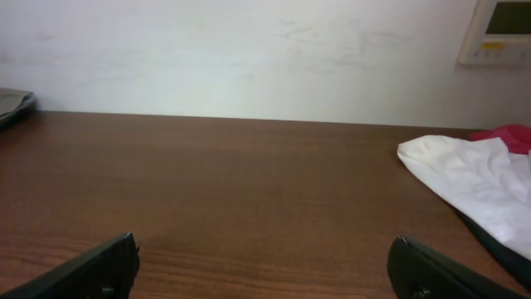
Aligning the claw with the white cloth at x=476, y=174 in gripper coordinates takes 31.3cm right and 12.8cm down.
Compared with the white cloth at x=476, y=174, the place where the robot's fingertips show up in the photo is lower.
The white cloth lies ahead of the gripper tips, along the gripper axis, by 27.2cm.
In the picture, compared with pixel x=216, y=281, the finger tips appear higher.
